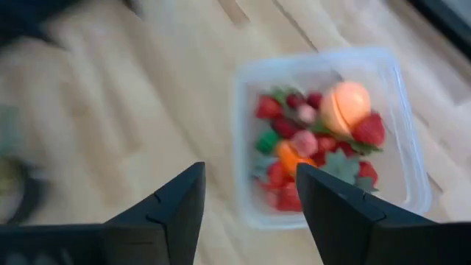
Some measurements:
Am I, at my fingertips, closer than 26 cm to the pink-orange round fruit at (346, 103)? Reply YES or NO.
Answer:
YES
